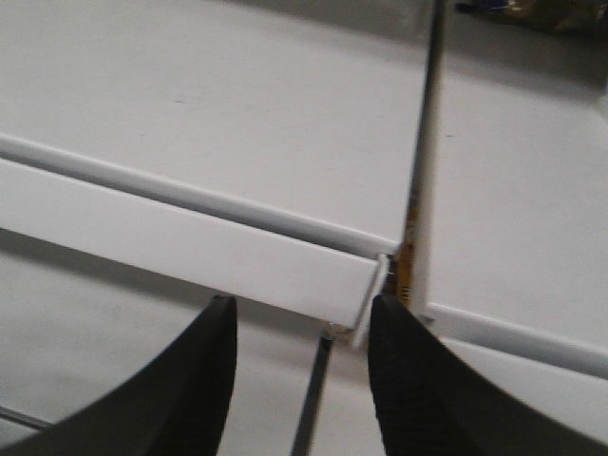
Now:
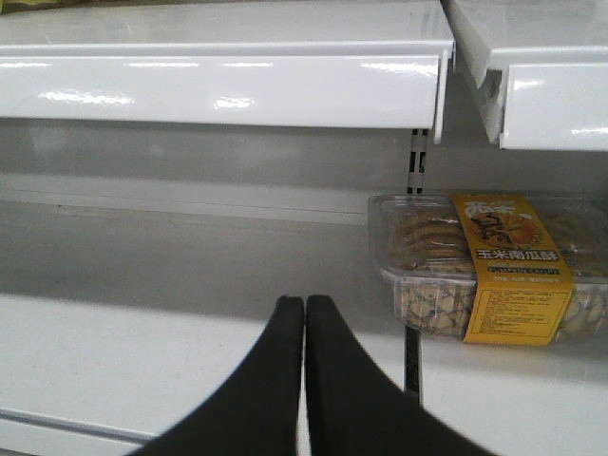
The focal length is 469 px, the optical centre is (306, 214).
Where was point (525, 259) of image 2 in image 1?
hidden
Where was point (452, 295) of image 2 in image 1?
hidden
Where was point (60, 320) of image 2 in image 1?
out of view
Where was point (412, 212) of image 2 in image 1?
hidden
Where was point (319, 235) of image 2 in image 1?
hidden
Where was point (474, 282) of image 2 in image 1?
hidden
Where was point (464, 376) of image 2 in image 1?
[359, 397]
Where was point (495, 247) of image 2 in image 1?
hidden
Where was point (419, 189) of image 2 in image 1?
hidden
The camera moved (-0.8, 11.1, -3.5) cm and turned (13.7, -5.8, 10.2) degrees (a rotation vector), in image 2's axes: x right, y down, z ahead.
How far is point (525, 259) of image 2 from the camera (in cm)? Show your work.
Same point in image 1: hidden, so can't triangulate
Estimated depth: about 40.5 cm
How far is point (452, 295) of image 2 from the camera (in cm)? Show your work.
Same point in image 1: hidden, so can't triangulate
Estimated depth: about 41.2 cm
